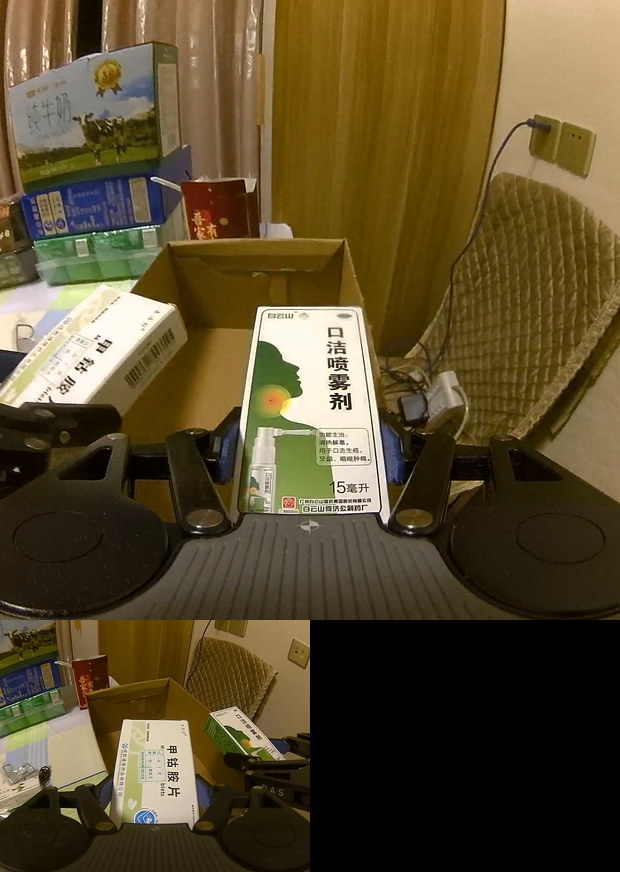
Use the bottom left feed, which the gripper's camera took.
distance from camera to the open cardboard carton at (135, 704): 401 millimetres
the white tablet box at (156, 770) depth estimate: 141 millimetres
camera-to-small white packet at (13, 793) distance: 222 millimetres
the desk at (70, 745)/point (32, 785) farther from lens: The desk at (70, 745)
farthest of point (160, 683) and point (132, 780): Point (160, 683)
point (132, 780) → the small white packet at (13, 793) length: 259 millimetres
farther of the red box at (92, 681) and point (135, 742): The red box at (92, 681)
